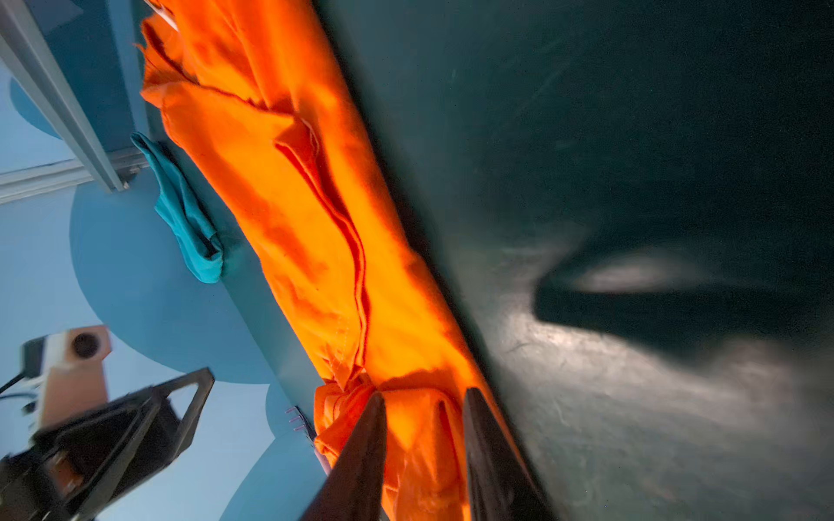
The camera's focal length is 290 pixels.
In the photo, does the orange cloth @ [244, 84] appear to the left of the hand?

yes

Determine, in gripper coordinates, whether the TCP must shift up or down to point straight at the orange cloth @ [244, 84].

up

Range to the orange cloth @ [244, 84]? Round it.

14 centimetres

